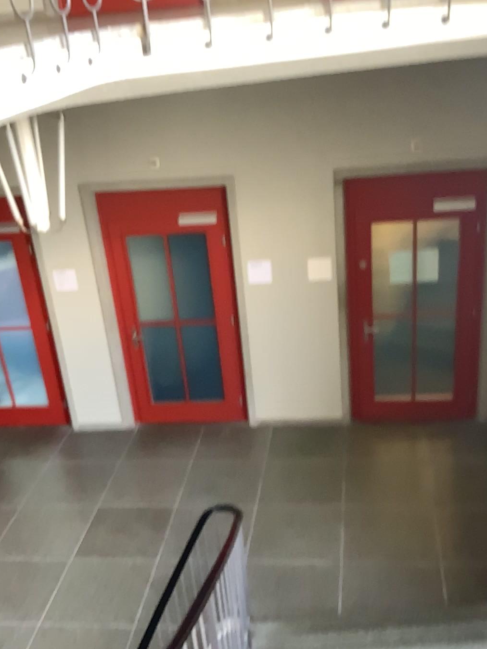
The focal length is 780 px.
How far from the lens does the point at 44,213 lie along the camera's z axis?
4.41m

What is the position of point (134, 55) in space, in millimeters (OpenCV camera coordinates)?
(-467, -1161, 3436)

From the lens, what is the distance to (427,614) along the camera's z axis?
16.0ft

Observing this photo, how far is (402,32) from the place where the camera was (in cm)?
380

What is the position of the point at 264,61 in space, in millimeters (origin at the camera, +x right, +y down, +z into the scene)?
(101, -1220, 3695)

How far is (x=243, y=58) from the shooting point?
12.0ft

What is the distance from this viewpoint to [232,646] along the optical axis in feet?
10.4

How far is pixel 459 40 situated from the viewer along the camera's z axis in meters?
3.83

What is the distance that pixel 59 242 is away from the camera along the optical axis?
5.02 m

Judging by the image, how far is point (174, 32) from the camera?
358 centimetres

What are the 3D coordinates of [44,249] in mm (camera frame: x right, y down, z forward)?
(-1265, -474, 5016)

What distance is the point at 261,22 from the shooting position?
12.0ft
